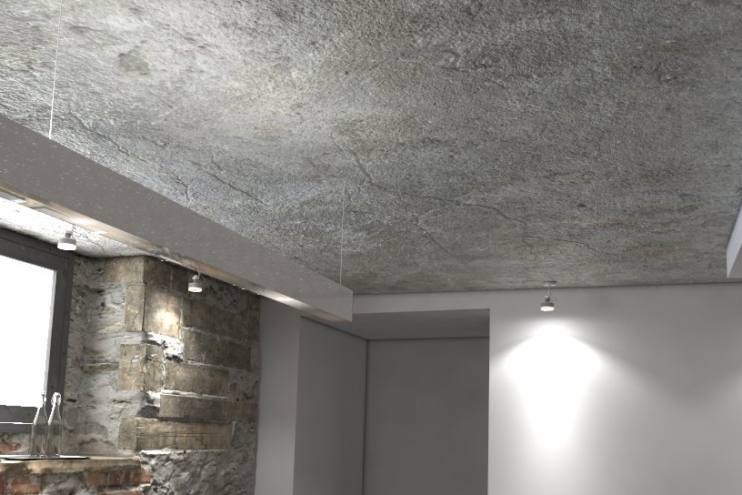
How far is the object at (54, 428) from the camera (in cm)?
374.2
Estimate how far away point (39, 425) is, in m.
3.619
